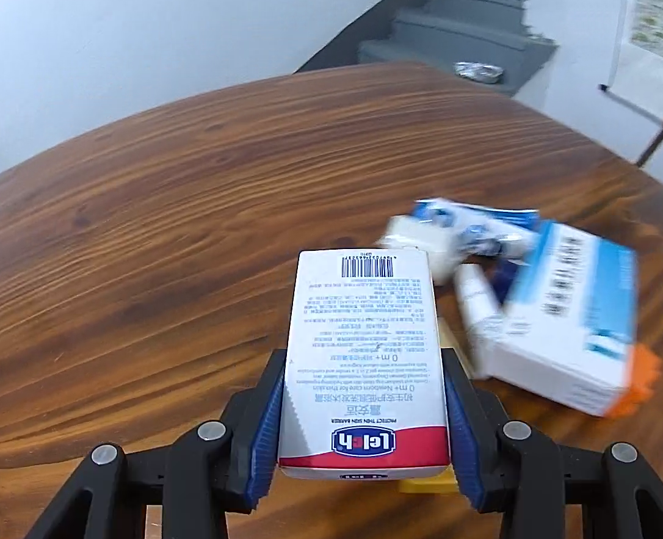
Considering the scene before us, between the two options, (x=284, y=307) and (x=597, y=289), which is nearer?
(x=597, y=289)

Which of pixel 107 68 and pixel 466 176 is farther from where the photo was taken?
pixel 107 68

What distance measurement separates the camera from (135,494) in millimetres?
64

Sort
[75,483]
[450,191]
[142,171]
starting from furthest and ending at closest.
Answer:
[142,171] → [450,191] → [75,483]

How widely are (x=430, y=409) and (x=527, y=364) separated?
6.4 cm

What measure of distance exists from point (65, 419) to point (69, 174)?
1.244 ft

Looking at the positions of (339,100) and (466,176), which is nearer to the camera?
(466,176)

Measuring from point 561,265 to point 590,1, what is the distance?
1.421 metres

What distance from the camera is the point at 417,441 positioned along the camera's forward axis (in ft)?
0.299

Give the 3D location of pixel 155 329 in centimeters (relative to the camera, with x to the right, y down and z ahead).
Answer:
(-11.3, 3.9, 21.9)

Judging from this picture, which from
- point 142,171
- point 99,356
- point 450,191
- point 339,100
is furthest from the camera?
point 339,100

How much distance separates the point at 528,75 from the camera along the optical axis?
115.8cm

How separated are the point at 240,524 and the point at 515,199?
321 millimetres

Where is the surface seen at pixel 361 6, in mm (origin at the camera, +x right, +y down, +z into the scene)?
(129, -1346, 1574)

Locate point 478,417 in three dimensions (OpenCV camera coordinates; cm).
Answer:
(3.5, 3.6, 8.0)

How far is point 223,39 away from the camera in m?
1.435

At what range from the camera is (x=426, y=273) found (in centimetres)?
11.7

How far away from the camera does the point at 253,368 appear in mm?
197

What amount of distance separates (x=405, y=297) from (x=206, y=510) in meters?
0.081

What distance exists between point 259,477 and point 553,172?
40.1cm

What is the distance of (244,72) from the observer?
1.586 m

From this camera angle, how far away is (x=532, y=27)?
114.4 centimetres

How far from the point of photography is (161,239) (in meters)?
0.287
